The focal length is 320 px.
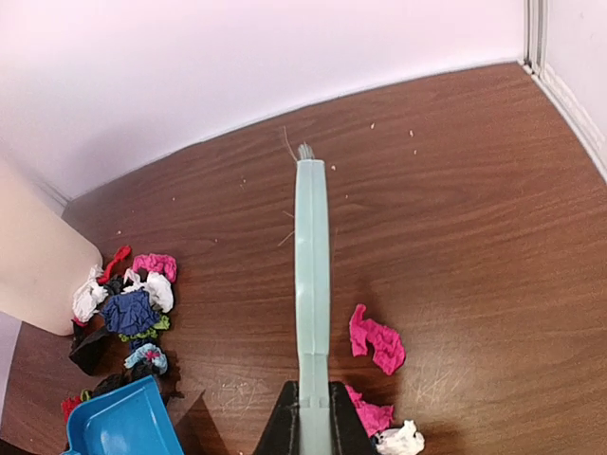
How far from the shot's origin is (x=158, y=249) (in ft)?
1.499

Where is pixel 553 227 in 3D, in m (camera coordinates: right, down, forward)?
(0.247, 0.002, 0.259)

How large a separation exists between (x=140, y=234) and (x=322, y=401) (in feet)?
1.682

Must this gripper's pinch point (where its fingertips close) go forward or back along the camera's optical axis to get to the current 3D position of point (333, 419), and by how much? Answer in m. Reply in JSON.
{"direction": "back", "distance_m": 0.020}

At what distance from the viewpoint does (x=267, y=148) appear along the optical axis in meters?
0.488

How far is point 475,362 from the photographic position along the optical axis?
22.9 cm

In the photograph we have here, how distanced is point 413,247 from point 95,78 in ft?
2.032

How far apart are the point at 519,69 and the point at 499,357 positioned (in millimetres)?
431

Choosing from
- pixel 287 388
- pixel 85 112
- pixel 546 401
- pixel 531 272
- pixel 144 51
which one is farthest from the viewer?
pixel 85 112

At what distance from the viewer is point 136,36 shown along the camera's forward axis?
1.386 feet

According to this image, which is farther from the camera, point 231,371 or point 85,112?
point 85,112

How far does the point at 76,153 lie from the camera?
629 millimetres

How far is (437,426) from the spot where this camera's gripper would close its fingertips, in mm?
193

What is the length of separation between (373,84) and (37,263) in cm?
60.5

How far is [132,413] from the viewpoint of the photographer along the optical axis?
255 millimetres

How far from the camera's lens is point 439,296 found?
10.80 inches

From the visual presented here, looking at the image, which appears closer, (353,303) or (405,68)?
(353,303)

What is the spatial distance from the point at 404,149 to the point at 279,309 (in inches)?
9.66

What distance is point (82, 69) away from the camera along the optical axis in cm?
45.8

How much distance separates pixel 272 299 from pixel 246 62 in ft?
1.243

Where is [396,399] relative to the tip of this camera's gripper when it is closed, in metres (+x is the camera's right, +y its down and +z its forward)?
(0.074, 0.093, 0.146)

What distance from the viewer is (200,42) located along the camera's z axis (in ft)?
1.454

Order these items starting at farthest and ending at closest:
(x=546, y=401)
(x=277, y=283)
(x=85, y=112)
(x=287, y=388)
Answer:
(x=85, y=112), (x=277, y=283), (x=546, y=401), (x=287, y=388)

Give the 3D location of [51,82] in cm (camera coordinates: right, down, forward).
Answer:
(-52.8, -29.3, 47.0)

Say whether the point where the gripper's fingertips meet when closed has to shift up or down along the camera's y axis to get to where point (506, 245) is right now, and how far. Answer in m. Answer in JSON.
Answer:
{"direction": "up", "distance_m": 0.035}

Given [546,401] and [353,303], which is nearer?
[546,401]

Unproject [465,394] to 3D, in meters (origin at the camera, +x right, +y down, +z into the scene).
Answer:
(0.129, 0.140, 0.218)
